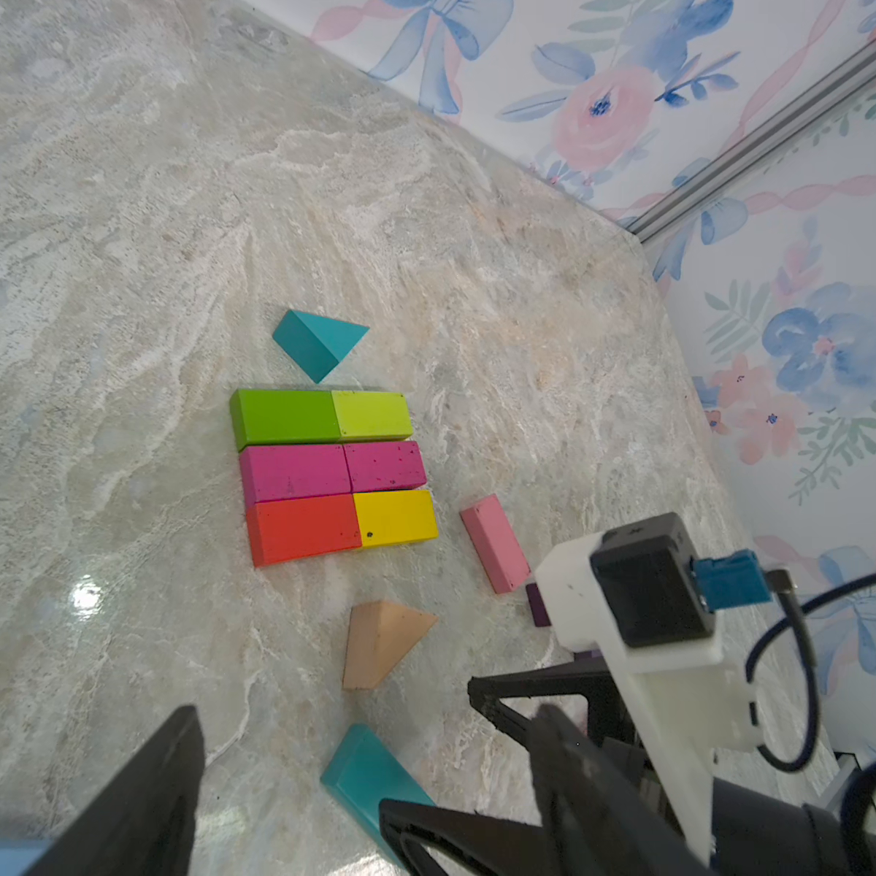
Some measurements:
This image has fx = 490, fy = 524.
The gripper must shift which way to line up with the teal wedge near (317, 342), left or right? The answer is left.
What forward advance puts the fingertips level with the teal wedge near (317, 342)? 22.7 centimeters more.
